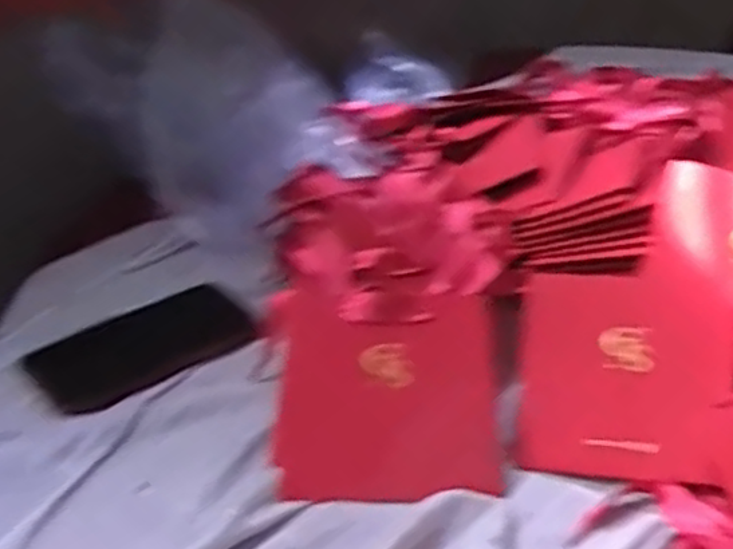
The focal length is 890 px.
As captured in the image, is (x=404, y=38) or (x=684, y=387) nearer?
(x=684, y=387)

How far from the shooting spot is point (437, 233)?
0.680 meters

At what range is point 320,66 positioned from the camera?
135.9 centimetres

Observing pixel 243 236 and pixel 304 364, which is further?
pixel 243 236

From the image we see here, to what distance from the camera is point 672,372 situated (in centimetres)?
58.3

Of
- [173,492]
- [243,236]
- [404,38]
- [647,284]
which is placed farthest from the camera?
[404,38]

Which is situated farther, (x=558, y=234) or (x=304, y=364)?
(x=558, y=234)

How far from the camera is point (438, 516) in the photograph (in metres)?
0.534

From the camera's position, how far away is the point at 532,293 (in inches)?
25.10

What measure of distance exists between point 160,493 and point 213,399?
0.088 meters

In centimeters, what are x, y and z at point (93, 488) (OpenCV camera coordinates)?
(-16.7, 13.1, 55.4)

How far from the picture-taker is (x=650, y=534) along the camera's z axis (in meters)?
0.533

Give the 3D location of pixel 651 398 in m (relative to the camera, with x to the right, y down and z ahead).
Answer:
(0.190, 0.082, 0.581)

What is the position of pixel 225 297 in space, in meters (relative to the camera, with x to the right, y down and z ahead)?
(-0.113, 0.019, 0.719)

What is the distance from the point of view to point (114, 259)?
767 millimetres

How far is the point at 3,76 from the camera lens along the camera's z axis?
83.3cm

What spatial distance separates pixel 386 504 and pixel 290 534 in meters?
0.062

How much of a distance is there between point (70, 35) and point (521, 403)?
0.493m

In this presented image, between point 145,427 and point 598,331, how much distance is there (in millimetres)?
313

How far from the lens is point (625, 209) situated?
66.8cm

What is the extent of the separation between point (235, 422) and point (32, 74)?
415 mm

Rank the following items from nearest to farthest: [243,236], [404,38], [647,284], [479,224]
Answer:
[647,284] → [479,224] → [243,236] → [404,38]

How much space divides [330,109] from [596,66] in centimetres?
39.1
